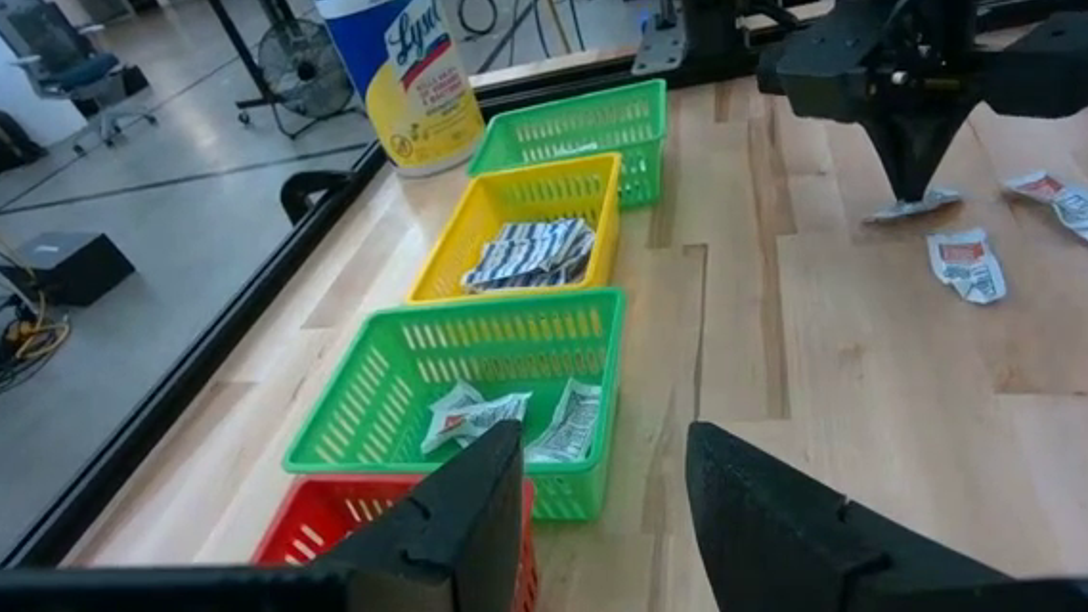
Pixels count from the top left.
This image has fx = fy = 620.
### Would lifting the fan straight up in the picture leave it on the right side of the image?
no

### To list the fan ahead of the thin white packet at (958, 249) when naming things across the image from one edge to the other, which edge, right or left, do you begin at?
left

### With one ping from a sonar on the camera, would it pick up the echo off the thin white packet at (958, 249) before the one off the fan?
yes

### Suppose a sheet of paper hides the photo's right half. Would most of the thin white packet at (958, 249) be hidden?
yes

